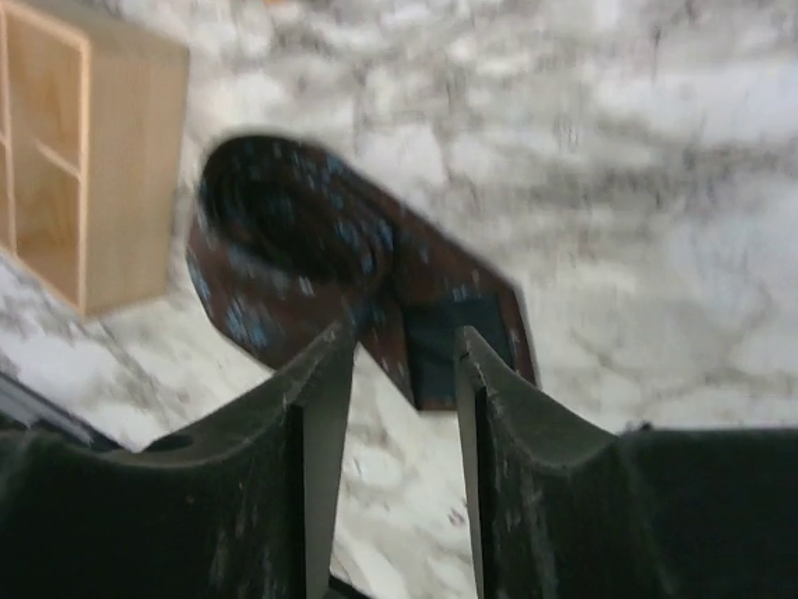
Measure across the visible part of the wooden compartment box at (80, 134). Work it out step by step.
Physical span: about 17.7 cm
Edge pixels: (80, 3), (80, 312)
Span in the image = 312 - 3 = 309 px
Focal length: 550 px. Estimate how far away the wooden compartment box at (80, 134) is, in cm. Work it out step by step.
Distance = focal length * physical span / span in the image = 550 * 17.7 / 309 = 31.5 cm
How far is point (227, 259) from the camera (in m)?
0.21
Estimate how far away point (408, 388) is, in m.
0.25
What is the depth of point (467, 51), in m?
0.21
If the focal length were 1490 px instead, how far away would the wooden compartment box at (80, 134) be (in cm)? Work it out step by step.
Distance = focal length * physical span / span in the image = 1490 * 17.7 / 309 = 85.3 cm
